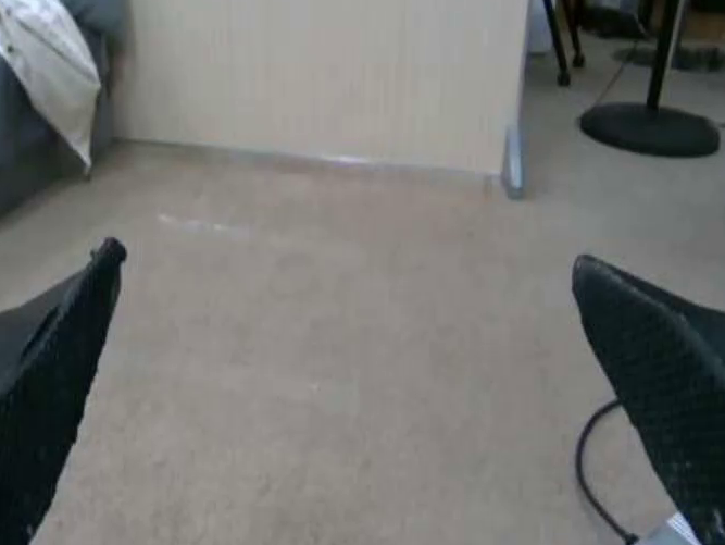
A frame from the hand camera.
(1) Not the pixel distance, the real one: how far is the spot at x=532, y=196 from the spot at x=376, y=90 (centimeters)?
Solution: 44
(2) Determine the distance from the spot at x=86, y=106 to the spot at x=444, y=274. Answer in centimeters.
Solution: 92
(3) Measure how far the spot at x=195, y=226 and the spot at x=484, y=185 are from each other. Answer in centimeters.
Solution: 73
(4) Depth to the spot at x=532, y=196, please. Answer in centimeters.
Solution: 135
